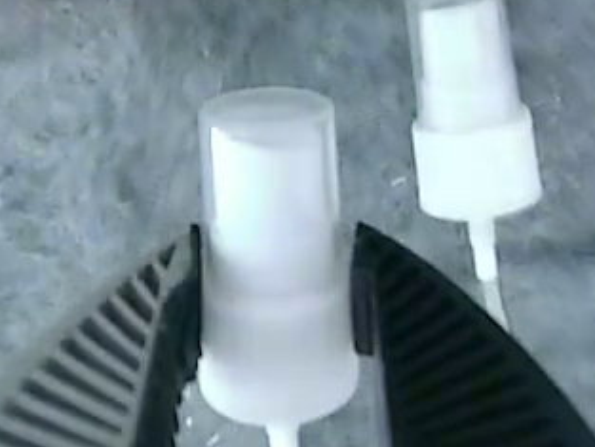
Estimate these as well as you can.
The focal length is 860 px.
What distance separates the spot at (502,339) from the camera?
The spot at (502,339) has a depth from the camera of 105 millimeters.
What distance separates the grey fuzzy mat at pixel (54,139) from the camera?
The grey fuzzy mat at pixel (54,139) has a depth from the camera of 170 millimeters.
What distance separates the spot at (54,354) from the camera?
The spot at (54,354) has a depth from the camera of 105 millimeters.
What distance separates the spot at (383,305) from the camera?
The spot at (383,305) has a depth from the camera of 115 millimeters.
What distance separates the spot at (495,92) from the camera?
The spot at (495,92) has a depth from the camera of 144 millimeters.
